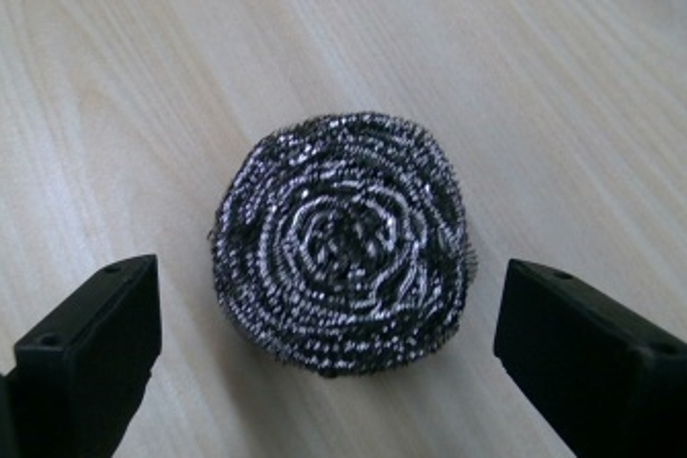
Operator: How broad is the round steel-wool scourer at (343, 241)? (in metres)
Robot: Probably around 0.054 metres.
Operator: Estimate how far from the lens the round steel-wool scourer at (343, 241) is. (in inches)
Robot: That's 3.6 inches.
